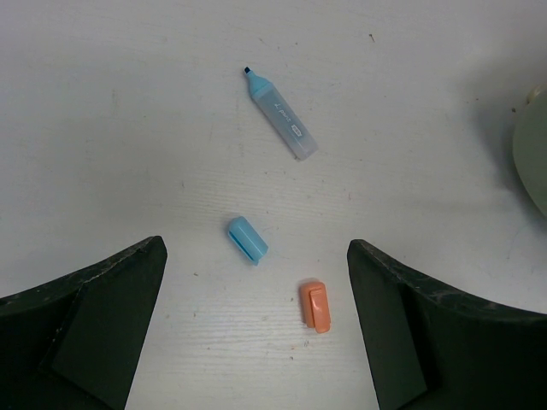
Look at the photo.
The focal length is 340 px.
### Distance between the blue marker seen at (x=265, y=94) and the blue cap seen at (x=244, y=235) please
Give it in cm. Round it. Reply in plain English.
I get 13 cm.

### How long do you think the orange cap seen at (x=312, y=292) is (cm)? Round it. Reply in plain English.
It measures roughly 5 cm.

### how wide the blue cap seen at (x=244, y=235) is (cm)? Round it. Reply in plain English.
Maybe 2 cm.

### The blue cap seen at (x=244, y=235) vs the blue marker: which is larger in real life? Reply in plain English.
The blue marker is bigger in reality.

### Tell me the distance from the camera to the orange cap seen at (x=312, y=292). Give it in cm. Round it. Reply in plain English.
Estimated at 32 cm.

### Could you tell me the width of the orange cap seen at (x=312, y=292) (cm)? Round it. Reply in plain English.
roughly 2 cm

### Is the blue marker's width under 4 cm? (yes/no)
Yes.

